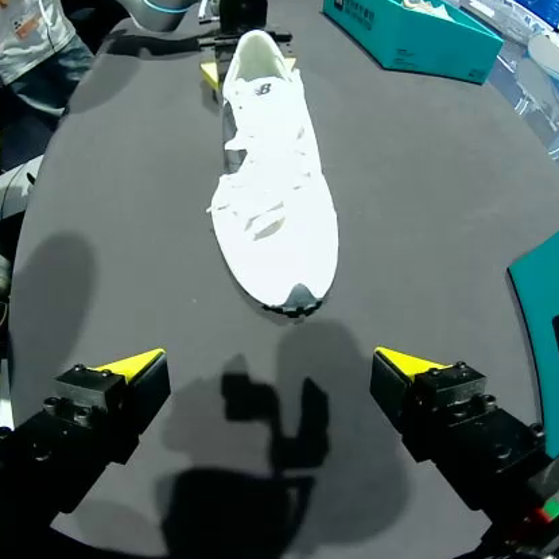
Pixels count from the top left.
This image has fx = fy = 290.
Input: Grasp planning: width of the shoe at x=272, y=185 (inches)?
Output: About 3.6 in, judging by the image.
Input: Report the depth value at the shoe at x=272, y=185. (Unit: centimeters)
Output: 22.0 cm or so.
